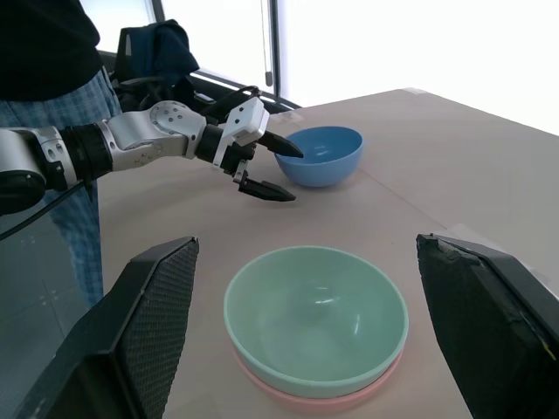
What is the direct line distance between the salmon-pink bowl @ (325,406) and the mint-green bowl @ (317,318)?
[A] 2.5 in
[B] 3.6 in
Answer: B
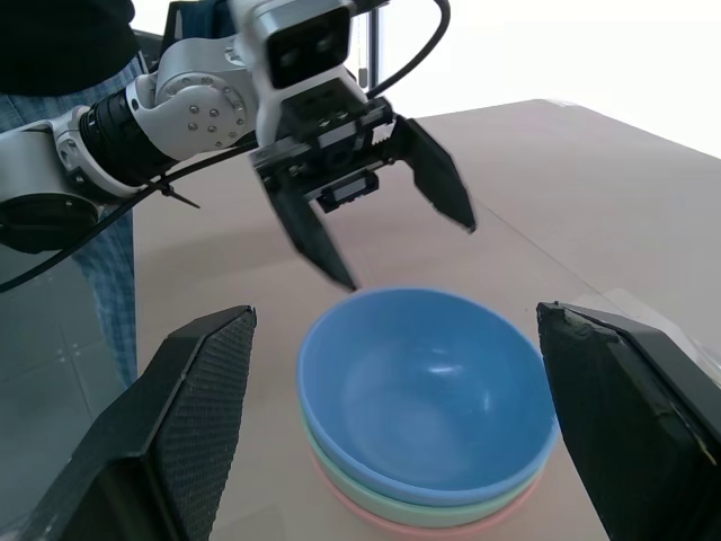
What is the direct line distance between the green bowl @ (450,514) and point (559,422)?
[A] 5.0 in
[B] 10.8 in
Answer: A
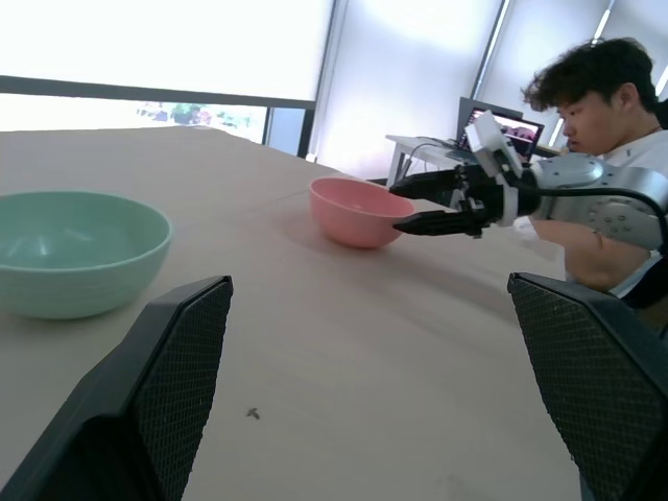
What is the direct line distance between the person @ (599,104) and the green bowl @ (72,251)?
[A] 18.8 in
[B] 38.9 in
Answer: B
